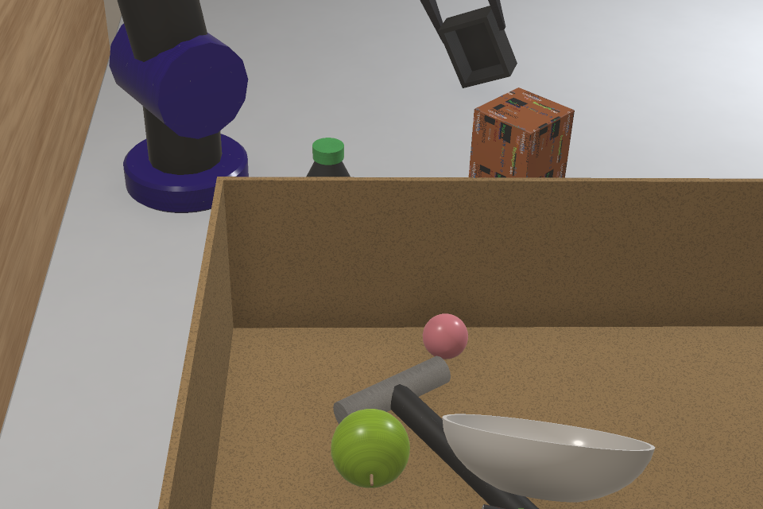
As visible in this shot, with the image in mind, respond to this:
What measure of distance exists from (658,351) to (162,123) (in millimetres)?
583

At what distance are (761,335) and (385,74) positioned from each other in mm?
694

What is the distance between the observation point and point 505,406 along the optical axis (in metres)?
0.95

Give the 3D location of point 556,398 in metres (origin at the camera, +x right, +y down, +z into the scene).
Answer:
(0.159, 0.131, 0.959)

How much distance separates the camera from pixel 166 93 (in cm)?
111.3

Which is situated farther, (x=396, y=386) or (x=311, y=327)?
(x=311, y=327)

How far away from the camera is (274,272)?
1.00 meters

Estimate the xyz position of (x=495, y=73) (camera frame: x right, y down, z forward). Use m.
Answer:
(0.156, -0.247, 1.447)

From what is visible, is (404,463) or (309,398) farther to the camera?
(309,398)

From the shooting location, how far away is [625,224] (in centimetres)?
98.0

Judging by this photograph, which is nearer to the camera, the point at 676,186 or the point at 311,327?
the point at 676,186

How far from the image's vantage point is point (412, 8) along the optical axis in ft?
5.69

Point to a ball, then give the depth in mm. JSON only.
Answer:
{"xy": [445, 336], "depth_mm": 974}

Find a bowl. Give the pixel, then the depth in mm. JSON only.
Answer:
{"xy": [544, 459], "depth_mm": 737}

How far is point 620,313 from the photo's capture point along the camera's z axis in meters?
1.04

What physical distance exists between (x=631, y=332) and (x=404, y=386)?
256mm

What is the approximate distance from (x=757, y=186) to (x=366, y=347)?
390mm

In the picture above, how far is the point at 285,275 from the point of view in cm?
99.8

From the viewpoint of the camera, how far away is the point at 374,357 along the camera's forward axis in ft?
3.28
